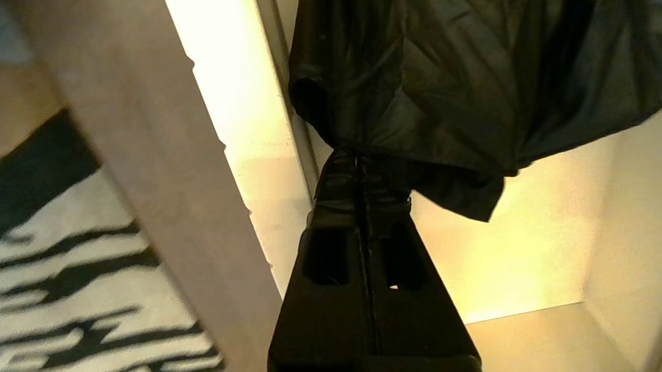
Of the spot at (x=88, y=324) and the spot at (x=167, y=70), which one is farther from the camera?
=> I'd go with the spot at (x=88, y=324).
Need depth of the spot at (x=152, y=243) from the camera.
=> Close to 610 mm.
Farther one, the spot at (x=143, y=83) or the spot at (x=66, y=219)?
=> The spot at (x=66, y=219) is deeper.
